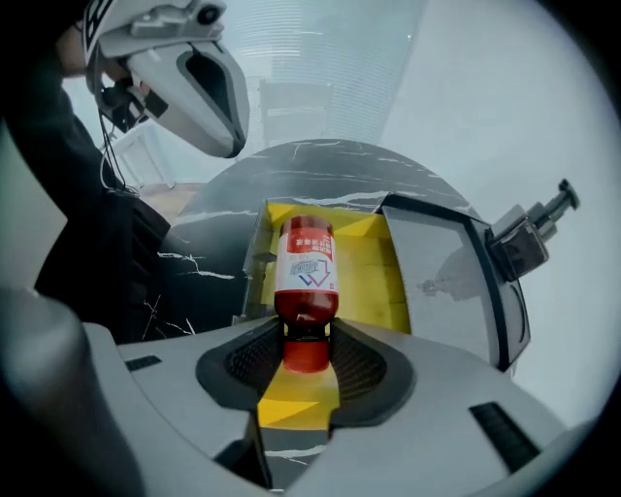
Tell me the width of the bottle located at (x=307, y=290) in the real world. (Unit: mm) 45
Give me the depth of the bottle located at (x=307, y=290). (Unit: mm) 97
